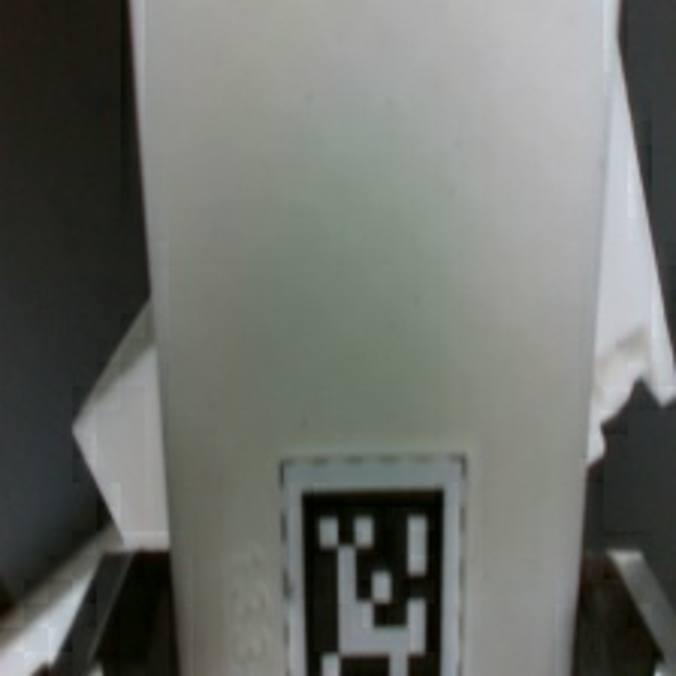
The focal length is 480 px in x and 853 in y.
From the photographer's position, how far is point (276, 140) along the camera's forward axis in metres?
0.067

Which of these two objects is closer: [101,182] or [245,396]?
[245,396]

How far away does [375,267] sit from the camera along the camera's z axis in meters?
0.069

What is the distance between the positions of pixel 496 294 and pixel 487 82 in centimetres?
1.7

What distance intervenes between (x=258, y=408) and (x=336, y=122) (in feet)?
0.087

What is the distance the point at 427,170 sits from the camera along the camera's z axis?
6.7cm

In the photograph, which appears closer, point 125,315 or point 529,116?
point 529,116

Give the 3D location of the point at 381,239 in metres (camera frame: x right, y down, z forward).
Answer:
(0.006, -0.008, 0.069)

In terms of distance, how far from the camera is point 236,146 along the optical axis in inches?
2.64

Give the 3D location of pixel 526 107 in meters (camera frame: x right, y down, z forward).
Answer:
(0.025, -0.018, 0.066)

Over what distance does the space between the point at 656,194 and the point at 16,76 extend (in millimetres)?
300

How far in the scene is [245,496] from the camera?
74 mm

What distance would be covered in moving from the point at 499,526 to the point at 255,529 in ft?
0.125

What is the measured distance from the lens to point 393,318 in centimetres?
7.0

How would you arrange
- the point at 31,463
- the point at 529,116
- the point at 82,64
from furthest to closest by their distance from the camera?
the point at 31,463, the point at 82,64, the point at 529,116

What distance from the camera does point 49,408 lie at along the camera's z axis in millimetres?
255

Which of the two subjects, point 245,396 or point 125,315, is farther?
point 125,315

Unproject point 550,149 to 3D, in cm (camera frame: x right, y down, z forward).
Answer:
(2.9, -1.4, 6.7)

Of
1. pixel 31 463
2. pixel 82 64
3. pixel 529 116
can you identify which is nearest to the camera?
pixel 529 116

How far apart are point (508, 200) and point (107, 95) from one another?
215 millimetres

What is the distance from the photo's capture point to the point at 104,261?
0.243m

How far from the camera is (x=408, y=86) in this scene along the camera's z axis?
0.066 meters

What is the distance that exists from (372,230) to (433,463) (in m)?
0.022
